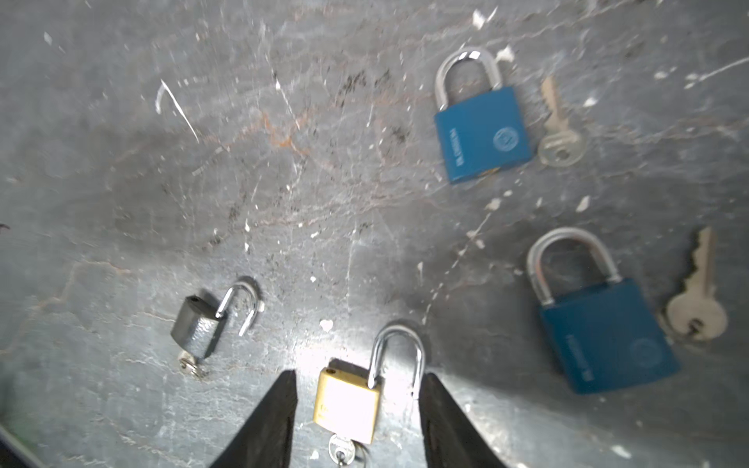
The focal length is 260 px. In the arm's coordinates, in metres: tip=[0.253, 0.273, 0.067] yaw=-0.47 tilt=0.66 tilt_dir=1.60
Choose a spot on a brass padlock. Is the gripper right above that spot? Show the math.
Brass padlock: at (348, 404)
Going straight down, the gripper lands at: (388, 341)
Error right in the picture: about -0.021 m
Error up in the picture: about -0.031 m
Picture right, in the arm's axes = (cos(yaw), sin(yaw)) = (cos(-0.47), sin(-0.47)) = (0.892, -0.453)
Picture up, in the arm's axes = (-sin(yaw), cos(yaw)) = (0.453, 0.892)
Move = error right * picture right + error up * picture up = -0.021 * (0.892, -0.453) + (-0.031) * (0.453, 0.892) = (-0.033, -0.018) m
Target = tip + move = (0.253, 0.273) + (-0.033, -0.018) = (0.220, 0.255) m
Length of the move = sqrt((-0.033)^2 + (-0.018)^2) = 0.038 m
Lined up (within 0.02 m)? 0.038 >= 0.02, so no
